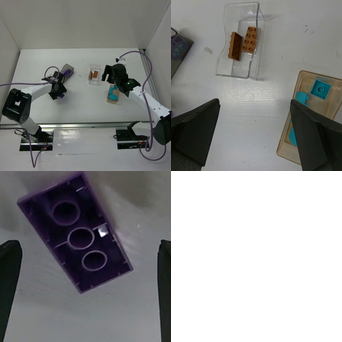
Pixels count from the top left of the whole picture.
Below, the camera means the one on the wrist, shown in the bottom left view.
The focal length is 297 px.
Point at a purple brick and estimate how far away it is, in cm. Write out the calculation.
Pixel: (75, 230)
Endpoints: (50, 248), (106, 218)
Apparent size = sqrt((106 - 50)^2 + (248 - 218)^2) = 64 px
Real size: about 3.0 cm
Depth = focal length * real size / apparent size = 297 * 3.0 / 64 = 13.9 cm
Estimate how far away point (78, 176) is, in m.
0.12
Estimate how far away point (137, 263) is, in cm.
18.3
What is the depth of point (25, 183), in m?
0.15
